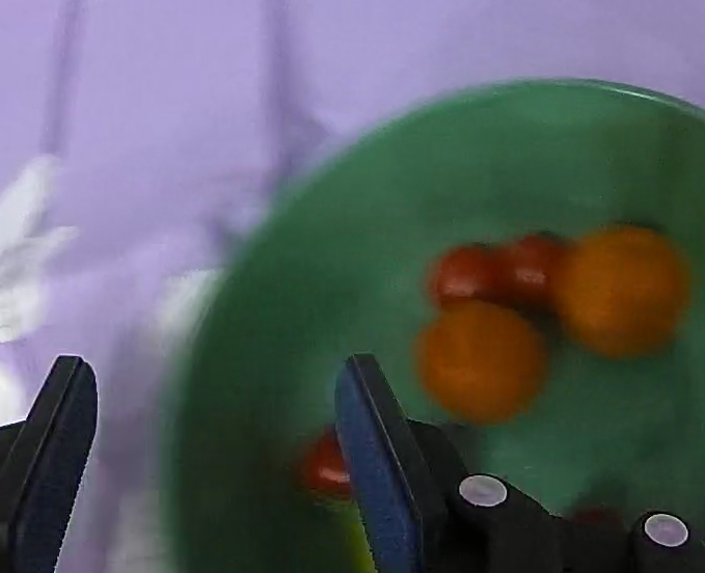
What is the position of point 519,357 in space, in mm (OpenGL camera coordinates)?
(54, -23, -201)

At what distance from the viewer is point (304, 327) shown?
225 millimetres

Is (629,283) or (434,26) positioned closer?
(629,283)

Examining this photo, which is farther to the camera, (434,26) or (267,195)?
(434,26)

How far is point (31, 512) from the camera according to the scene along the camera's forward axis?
7.3cm

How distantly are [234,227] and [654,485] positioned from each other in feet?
0.624

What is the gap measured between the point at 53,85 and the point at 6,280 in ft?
0.546

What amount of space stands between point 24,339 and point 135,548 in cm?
12.1

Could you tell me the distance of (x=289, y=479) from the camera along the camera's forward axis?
21.2cm

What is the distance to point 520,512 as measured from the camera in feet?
0.269

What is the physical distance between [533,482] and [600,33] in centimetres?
20.3

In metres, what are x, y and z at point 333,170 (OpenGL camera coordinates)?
(-0.006, 0.036, -0.199)

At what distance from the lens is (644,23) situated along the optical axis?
0.886 ft

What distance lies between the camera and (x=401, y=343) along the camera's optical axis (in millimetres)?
241

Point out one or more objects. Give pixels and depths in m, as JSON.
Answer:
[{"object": "purple cloth", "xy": [185, 34], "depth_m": 0.357}]

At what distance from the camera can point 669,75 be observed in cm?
25.6

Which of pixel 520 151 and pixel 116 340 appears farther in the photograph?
pixel 116 340

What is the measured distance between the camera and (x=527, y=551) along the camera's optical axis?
0.074m
